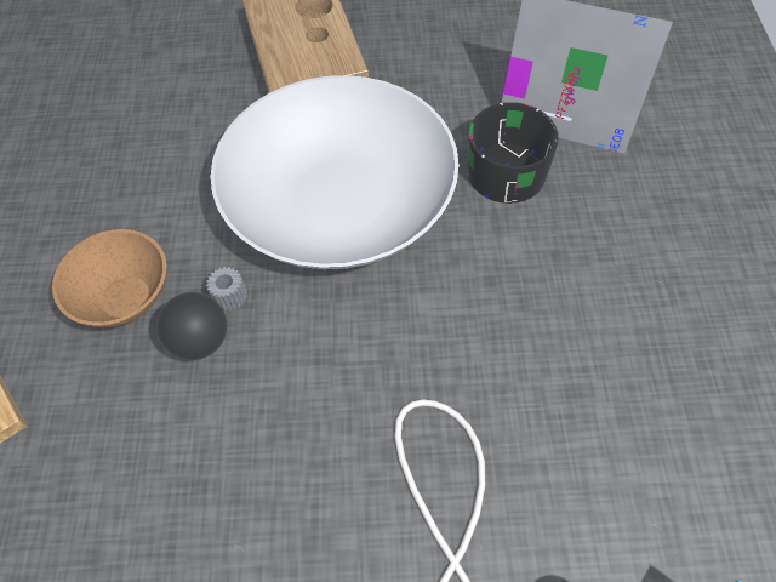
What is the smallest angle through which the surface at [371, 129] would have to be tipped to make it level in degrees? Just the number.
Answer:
35
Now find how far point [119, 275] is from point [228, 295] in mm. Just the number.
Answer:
97
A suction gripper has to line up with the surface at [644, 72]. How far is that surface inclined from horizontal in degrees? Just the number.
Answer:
75
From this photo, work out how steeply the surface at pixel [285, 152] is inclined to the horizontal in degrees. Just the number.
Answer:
30
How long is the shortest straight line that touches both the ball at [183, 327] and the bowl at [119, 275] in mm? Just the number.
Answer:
9
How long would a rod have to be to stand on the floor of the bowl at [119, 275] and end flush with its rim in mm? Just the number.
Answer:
31
